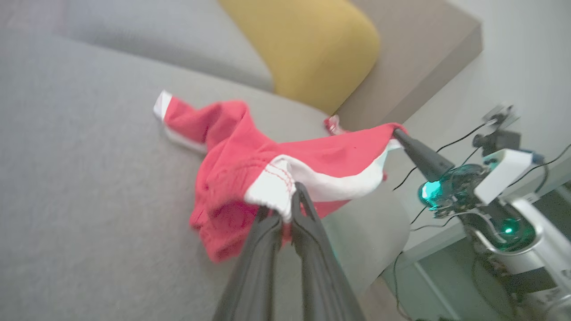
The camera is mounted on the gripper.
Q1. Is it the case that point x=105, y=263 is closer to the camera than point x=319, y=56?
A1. Yes

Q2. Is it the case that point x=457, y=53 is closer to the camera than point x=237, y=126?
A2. No

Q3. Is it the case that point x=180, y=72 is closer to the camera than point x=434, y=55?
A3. Yes

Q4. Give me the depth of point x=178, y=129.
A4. 264 mm

